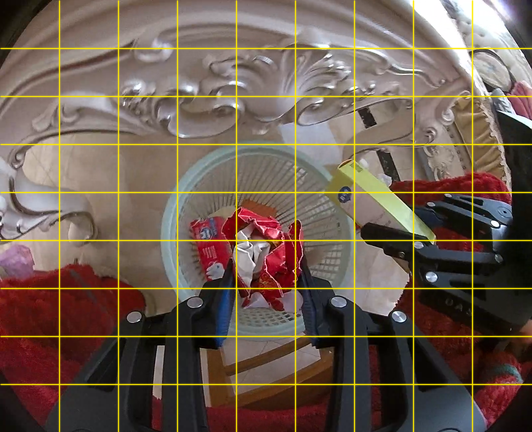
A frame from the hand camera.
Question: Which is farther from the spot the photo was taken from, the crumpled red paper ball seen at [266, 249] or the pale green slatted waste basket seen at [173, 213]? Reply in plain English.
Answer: Measured from the camera, the farther of the crumpled red paper ball seen at [266, 249] and the pale green slatted waste basket seen at [173, 213] is the pale green slatted waste basket.

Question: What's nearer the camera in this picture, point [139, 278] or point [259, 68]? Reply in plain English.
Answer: In this photo, of point [139, 278] and point [259, 68], the one closer to the camera is point [259, 68].

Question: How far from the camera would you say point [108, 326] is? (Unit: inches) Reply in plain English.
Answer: In camera coordinates, point [108, 326] has a depth of 7.3 inches.

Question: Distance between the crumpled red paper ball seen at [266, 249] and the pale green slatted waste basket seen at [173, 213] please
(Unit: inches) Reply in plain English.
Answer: As the crow flies, the crumpled red paper ball seen at [266, 249] to the pale green slatted waste basket seen at [173, 213] is 6.0 inches.

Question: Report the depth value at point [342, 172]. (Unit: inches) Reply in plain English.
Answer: From the viewpoint of this photo, point [342, 172] is 5.3 inches away.

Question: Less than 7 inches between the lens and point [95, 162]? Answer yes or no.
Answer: No

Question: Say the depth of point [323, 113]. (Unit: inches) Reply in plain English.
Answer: Looking through the camera, point [323, 113] is about 8.0 inches away.

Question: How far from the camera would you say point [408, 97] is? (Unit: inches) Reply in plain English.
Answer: The camera depth at point [408, 97] is 8.7 inches.

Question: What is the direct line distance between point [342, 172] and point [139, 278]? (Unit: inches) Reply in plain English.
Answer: The 3D distance between point [342, 172] and point [139, 278] comes to 17.1 inches.

